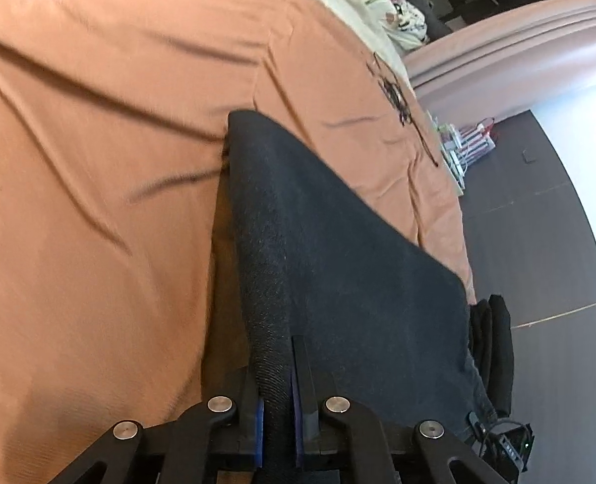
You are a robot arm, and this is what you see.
Tell me the distance from the viewpoint to pixel (439, 76). Report lengths in mm. Reply in plain English. Answer: Estimated at 1299 mm.
Please report the distance between the lens and pixel (527, 233). Report lengths in mm. Reply in plain English. Answer: Its depth is about 1289 mm.
How far is pixel (527, 233) located from pixel (439, 76)? Report lengths in mm. Reply in plain English. Answer: About 931 mm apart.
Who's closer to the camera, pixel (518, 124) or pixel (105, 248)? Reply in plain English. Answer: The nearer one is pixel (105, 248).
